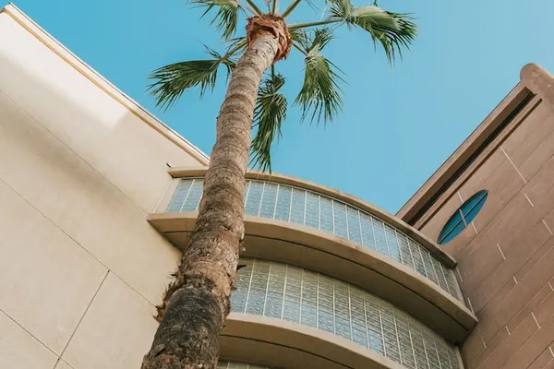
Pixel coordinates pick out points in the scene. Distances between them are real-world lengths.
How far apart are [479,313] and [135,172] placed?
7.65 metres

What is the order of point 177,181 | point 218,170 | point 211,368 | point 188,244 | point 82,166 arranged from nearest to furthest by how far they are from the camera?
point 211,368 → point 188,244 → point 218,170 → point 82,166 → point 177,181

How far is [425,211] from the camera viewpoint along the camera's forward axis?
17.6 meters

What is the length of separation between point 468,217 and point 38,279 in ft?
33.8

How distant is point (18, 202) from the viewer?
1002 cm

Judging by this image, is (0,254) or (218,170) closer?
(218,170)

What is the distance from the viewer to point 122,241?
1115 cm

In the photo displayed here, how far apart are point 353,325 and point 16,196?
6159 millimetres

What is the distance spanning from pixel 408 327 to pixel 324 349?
8.48 ft

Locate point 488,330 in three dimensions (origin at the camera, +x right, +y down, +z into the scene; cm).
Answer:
(413, 285, 1223)

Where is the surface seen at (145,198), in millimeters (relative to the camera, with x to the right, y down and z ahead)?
(-2646, 288, 12625)

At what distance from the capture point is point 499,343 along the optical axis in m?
11.7

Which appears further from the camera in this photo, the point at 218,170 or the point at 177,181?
the point at 177,181

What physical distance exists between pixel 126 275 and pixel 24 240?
181 centimetres

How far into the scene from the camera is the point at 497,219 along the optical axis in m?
14.1

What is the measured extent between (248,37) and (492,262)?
7.32 metres

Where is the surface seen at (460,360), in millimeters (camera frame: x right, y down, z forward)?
(3648, 3501, 12492)

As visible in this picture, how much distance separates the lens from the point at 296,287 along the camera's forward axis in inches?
465

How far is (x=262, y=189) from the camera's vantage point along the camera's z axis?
1354cm

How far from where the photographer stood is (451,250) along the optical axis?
15117 mm

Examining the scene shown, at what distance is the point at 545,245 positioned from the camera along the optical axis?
39.9 feet

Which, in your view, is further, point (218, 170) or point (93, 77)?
point (93, 77)

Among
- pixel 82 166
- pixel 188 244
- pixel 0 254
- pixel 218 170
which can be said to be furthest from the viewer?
pixel 82 166
